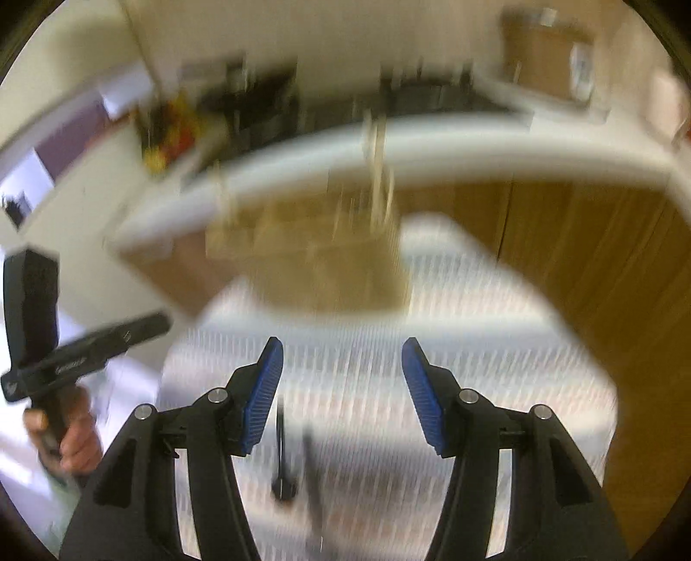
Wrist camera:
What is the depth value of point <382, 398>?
0.251 m.
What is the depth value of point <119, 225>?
0.570 m.
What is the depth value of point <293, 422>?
0.261 m.
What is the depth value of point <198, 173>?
0.529 m.
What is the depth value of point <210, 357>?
0.347 m.
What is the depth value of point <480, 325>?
0.262 m.
